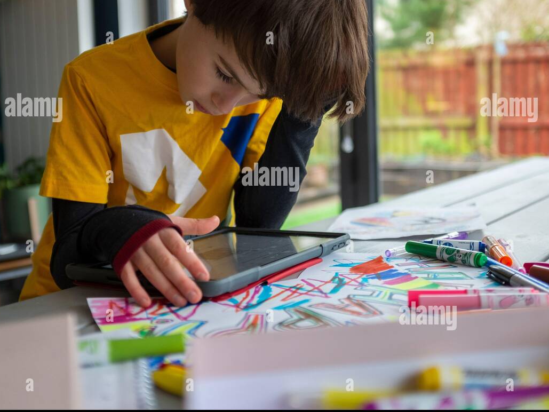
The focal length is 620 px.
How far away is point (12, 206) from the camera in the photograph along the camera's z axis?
230cm

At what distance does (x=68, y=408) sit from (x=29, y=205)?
2.14 metres

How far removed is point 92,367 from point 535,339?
27cm

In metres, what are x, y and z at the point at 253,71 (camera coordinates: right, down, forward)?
(-0.02, -0.15, 0.70)

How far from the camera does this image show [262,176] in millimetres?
953

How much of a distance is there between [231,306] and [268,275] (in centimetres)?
8

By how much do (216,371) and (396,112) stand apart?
3.05m

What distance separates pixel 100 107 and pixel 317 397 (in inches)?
24.3

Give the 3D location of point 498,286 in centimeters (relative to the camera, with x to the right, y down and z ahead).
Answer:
(20, 7, 56)

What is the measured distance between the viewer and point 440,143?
3226mm

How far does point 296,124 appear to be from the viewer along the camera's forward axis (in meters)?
0.89

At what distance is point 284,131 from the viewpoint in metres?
0.91

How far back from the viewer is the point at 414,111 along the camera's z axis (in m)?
3.28

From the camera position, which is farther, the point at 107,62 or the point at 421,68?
the point at 421,68

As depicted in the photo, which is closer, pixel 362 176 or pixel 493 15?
pixel 362 176

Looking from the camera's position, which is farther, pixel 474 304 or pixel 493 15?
pixel 493 15

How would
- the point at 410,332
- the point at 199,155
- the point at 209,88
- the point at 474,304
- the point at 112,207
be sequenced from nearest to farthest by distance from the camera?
the point at 410,332, the point at 474,304, the point at 112,207, the point at 209,88, the point at 199,155

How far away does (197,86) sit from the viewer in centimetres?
78

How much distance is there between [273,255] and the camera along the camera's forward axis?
62 centimetres

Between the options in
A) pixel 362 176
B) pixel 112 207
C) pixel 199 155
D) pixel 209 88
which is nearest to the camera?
pixel 112 207

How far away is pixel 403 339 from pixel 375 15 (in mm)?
1852

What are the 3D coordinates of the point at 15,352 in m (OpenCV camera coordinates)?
(-0.14, 0.08, 0.32)

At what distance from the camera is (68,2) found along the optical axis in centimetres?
235
